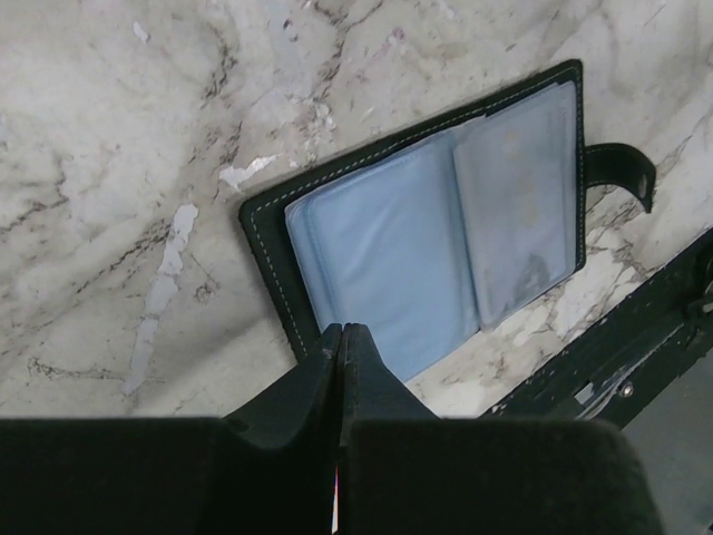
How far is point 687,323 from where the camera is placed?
35.0cm

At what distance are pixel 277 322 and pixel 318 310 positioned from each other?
0.052ft

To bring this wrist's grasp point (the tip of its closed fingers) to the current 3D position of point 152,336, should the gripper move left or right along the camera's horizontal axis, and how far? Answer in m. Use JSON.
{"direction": "left", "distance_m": 0.060}

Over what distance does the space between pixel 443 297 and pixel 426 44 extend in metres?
0.096

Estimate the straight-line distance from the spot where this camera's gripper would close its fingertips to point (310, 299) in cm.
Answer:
2.3

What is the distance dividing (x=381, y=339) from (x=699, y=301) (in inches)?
11.05

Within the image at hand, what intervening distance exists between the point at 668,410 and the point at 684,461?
12.4 centimetres

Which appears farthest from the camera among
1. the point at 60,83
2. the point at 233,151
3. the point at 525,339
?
the point at 525,339

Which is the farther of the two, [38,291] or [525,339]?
[525,339]

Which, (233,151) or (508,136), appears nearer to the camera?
(233,151)

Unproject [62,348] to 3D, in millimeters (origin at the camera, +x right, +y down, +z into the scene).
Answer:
(-84, 23, 138)

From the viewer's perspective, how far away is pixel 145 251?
0.141 metres

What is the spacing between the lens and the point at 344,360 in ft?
0.358

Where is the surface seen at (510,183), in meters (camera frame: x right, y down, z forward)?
(0.062, -0.034, 0.193)

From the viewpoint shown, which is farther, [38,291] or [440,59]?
[440,59]

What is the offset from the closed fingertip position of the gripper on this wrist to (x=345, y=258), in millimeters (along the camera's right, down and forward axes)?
(0, -24, 17)

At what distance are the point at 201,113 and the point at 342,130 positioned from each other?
1.79 inches

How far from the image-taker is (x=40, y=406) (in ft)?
0.462

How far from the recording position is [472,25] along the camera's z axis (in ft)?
0.559

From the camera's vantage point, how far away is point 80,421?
0.034m

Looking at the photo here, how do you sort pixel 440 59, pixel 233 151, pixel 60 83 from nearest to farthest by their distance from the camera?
pixel 60 83 → pixel 233 151 → pixel 440 59

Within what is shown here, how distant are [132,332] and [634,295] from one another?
0.948 feet

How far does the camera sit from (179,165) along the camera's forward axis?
0.137 m

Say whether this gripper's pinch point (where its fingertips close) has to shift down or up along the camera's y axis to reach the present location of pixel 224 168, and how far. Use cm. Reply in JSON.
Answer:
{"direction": "up", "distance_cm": 5.0}

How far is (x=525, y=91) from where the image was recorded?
18.6cm

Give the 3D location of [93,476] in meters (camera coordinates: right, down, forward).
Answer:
(-0.017, 0.014, 0.031)

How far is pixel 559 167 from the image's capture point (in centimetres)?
20.5
